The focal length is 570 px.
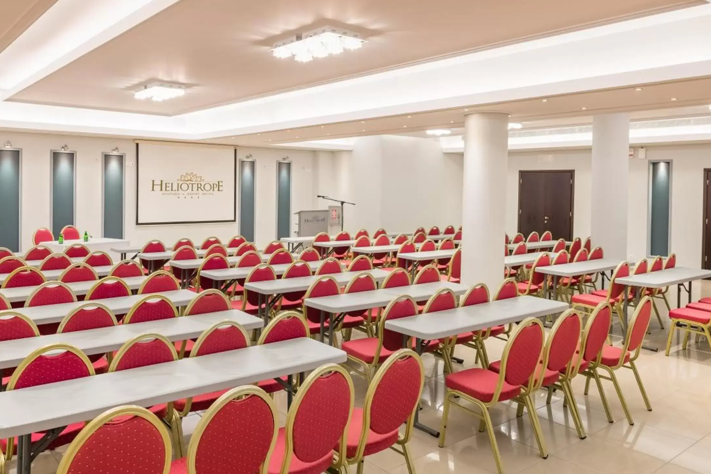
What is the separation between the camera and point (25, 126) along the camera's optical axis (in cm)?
1231

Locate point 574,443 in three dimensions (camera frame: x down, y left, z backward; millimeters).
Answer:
(1672, -1771, -4602)

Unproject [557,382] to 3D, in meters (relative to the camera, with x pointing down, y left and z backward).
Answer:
(1.25, -1.74, -4.90)

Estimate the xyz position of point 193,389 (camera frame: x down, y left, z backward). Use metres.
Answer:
(0.85, 0.90, -3.28)

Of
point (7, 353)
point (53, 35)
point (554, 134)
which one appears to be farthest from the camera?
point (554, 134)

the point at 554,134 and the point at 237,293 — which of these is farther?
the point at 554,134

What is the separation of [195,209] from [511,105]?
35.5 feet

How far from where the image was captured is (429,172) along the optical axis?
17391 millimetres

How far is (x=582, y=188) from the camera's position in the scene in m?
16.2

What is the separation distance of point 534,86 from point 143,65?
5.01 metres

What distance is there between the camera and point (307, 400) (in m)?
2.93

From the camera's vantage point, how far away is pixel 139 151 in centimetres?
1516

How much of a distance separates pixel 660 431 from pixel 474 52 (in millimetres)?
4331

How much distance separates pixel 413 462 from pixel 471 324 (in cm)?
120

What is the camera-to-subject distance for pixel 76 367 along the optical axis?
351 cm

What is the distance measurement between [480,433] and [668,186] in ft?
39.5

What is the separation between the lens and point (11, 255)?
28.0 feet

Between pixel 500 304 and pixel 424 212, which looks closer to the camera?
pixel 500 304

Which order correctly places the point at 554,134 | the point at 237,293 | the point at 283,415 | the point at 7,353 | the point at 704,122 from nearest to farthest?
the point at 7,353 < the point at 283,415 < the point at 237,293 < the point at 704,122 < the point at 554,134

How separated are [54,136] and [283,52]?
10.5 m

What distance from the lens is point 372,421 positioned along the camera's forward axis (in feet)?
10.8

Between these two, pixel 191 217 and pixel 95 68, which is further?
pixel 191 217

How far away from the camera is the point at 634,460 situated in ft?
14.1
